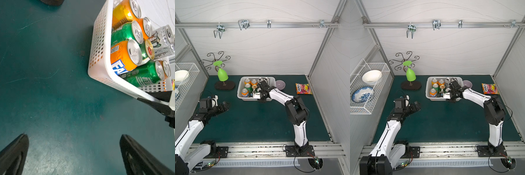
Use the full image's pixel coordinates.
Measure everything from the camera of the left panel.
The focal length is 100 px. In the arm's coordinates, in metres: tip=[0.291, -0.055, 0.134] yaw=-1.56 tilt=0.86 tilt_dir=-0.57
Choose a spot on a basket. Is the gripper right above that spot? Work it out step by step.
Basket: pixel (107, 45)
Spot straight below the gripper: (41, 123)
Error right in the image ~ 0.093 m
Error up in the image ~ 0.142 m
Image right, in the arm's axes = (cos(yaw), sin(yaw)) = (cos(-1.56), sin(-1.56)) = (0.011, -1.000)
Image up, in the arm's axes = (-sin(yaw), cos(yaw)) = (1.000, 0.011)
Move = error right * image right + error up * image up = 0.093 * (0.011, -1.000) + 0.142 * (1.000, 0.011) = (0.143, -0.091) m
Goal = tip + move = (0.291, -0.055) + (0.143, -0.091) = (0.434, -0.146) m
Length of the move = sqrt(0.143**2 + (-0.091)**2) = 0.169 m
Lined up (within 0.02 m)? 0.169 >= 0.02, so no
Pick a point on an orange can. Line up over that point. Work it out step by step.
Orange can: pixel (123, 58)
Spot straight below the gripper: (41, 123)
Error right in the image ~ 0.137 m
Error up in the image ~ 0.127 m
Image right, in the arm's axes = (cos(yaw), sin(yaw)) = (cos(-1.56), sin(-1.56)) = (0.011, -1.000)
Image up, in the arm's axes = (-sin(yaw), cos(yaw)) = (1.000, 0.011)
Move = error right * image right + error up * image up = 0.137 * (0.011, -1.000) + 0.127 * (1.000, 0.011) = (0.129, -0.136) m
Goal = tip + move = (0.291, -0.055) + (0.129, -0.136) = (0.420, -0.191) m
Length of the move = sqrt(0.129**2 + (-0.136)**2) = 0.187 m
Lined up to begin with (within 0.02 m)? 0.187 >= 0.02, so no
